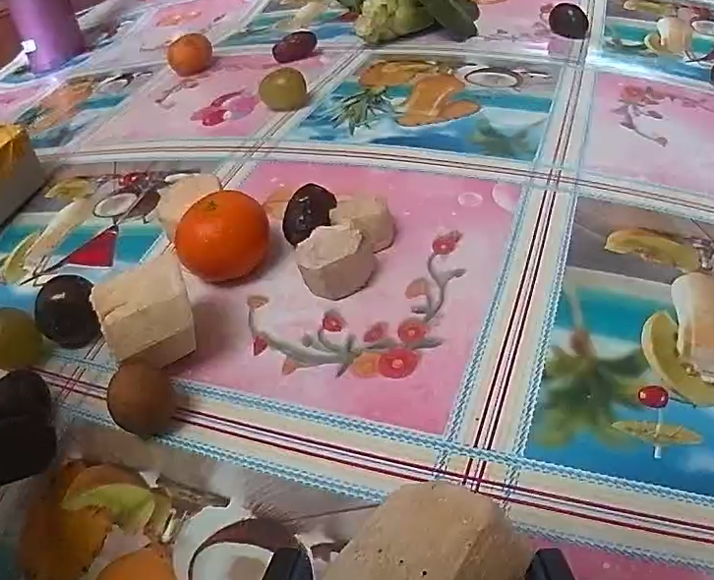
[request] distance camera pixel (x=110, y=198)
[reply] 29.1 centimeters
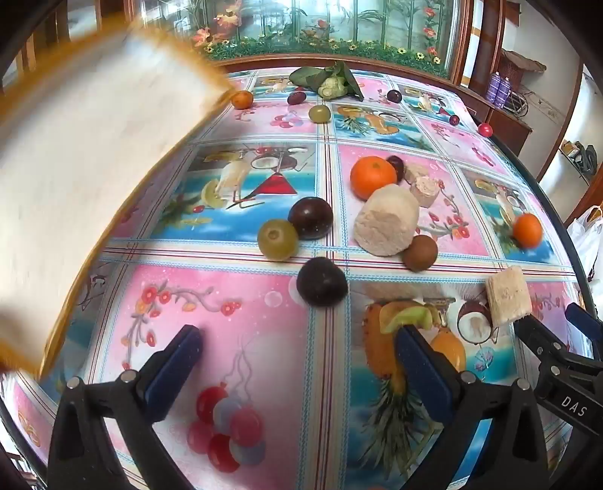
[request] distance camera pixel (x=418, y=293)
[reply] 12.4 centimeters
